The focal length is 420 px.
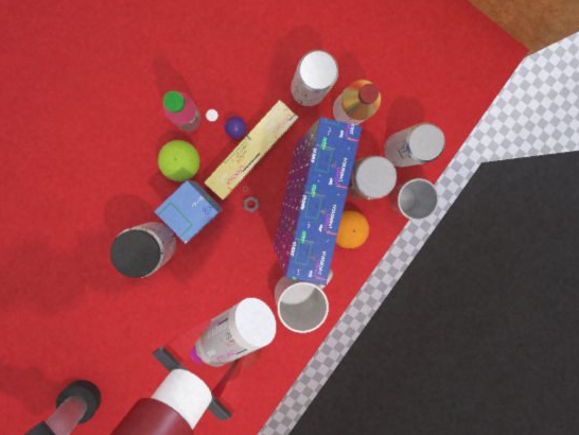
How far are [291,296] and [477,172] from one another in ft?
3.244

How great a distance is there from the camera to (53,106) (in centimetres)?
75.3

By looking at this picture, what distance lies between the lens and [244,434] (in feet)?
2.704

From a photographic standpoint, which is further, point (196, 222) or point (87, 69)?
point (87, 69)

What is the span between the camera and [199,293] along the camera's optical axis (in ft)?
2.620

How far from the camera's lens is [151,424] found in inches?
15.37

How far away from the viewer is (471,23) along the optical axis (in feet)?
2.672

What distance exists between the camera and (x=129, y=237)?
0.645m

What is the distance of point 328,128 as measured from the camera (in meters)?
0.515

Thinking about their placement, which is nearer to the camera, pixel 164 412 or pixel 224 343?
pixel 164 412

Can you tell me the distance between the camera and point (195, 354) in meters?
0.549

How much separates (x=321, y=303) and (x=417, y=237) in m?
0.838

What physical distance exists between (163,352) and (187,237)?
0.250m

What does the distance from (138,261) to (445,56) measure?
2.213ft

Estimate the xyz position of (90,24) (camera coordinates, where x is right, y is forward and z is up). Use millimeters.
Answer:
(-359, 751, 347)

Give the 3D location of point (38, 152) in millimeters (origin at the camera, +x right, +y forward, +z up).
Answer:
(-460, 756, 120)
